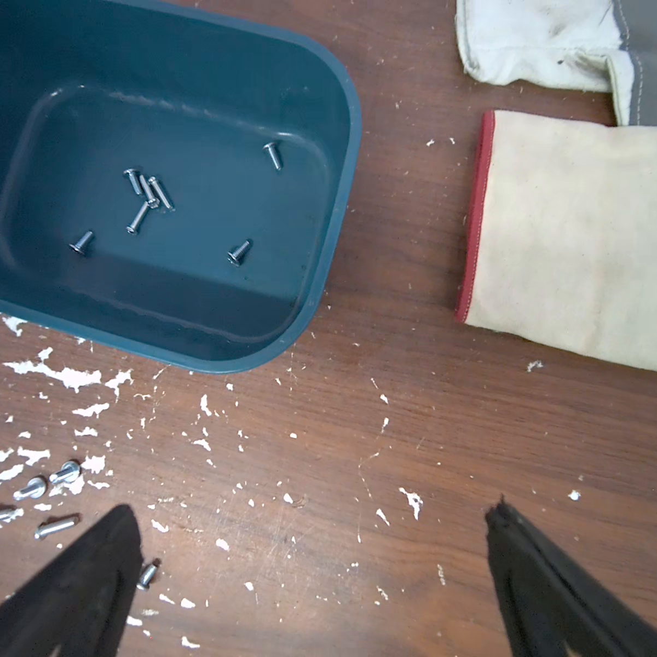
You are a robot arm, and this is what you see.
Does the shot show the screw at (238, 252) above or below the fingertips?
Above.
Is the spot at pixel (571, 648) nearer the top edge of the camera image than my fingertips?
Nope.
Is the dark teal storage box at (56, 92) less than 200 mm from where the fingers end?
Nope.
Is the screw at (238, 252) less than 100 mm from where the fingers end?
Nope.
